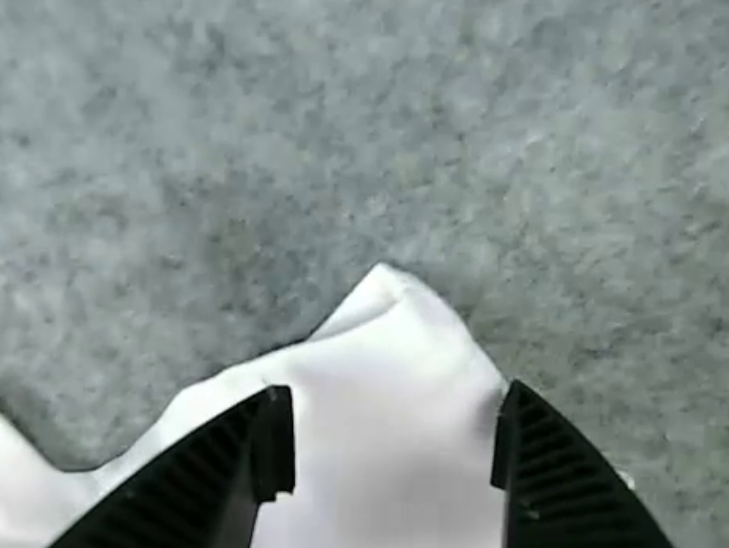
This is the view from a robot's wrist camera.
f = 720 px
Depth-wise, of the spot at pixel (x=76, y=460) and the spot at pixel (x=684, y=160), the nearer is the spot at pixel (x=684, y=160).
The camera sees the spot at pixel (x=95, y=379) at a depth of 15.5cm.
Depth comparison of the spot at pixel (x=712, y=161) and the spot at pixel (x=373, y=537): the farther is the spot at pixel (x=373, y=537).
